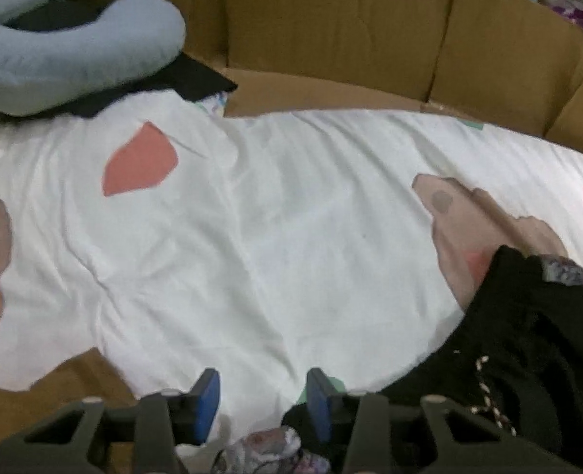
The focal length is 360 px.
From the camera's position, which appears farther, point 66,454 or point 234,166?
point 234,166

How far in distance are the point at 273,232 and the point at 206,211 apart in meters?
0.057

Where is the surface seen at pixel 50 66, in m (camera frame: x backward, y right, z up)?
(-0.241, -0.207, 0.161)

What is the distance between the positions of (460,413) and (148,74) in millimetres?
386

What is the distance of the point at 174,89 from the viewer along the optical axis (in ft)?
1.178

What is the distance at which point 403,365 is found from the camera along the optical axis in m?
0.247

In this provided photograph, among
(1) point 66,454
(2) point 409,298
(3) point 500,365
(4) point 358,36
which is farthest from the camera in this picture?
(4) point 358,36

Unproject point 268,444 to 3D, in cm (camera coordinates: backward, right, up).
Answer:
(-15.2, -1.0, -9.9)

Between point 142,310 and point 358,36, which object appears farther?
point 358,36

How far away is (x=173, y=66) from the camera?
383 millimetres

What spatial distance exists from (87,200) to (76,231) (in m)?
0.027

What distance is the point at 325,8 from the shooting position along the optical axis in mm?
404

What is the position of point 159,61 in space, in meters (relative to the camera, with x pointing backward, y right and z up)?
(-0.334, -0.134, 0.191)

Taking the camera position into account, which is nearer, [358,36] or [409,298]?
[409,298]

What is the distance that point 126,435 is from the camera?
77 millimetres

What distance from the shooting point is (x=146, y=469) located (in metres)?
0.053

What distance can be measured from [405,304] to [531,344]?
116 millimetres

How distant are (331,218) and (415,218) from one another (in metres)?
0.082

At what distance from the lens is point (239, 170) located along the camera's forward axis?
327 millimetres

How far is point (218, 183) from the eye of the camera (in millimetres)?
307

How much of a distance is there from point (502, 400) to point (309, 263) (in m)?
0.186

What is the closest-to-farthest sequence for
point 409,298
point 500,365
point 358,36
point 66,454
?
point 66,454 → point 500,365 → point 409,298 → point 358,36

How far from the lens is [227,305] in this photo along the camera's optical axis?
0.261 meters
